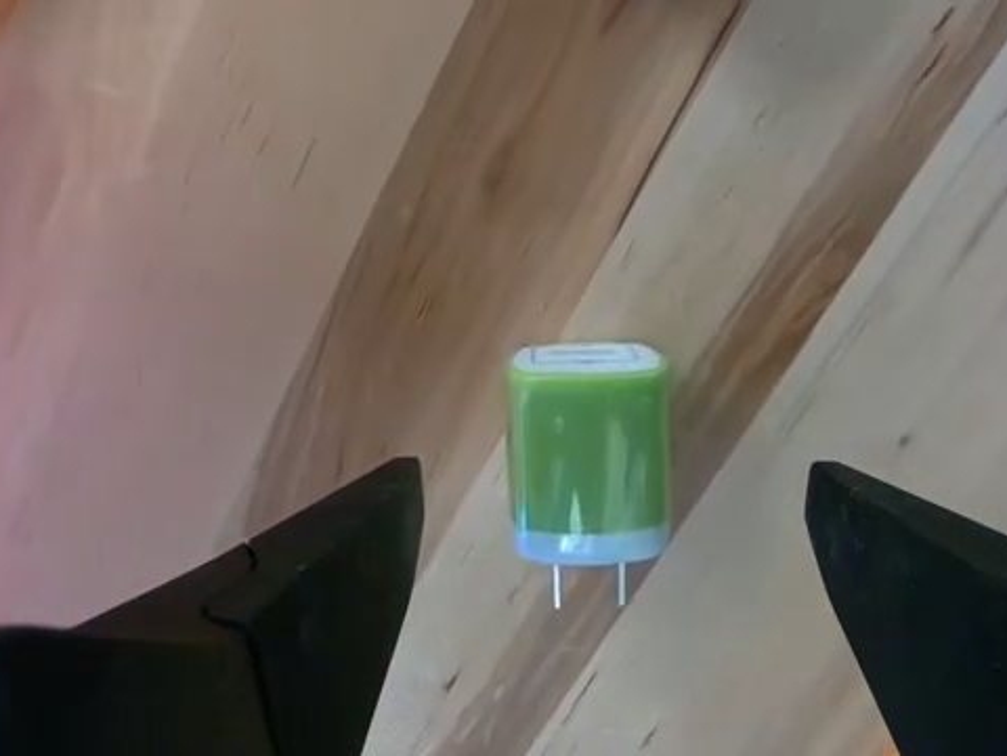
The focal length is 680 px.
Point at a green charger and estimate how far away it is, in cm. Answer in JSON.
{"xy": [590, 471], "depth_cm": 11.5}
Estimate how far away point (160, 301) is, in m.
0.14
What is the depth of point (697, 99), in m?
0.13
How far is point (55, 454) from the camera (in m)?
0.15
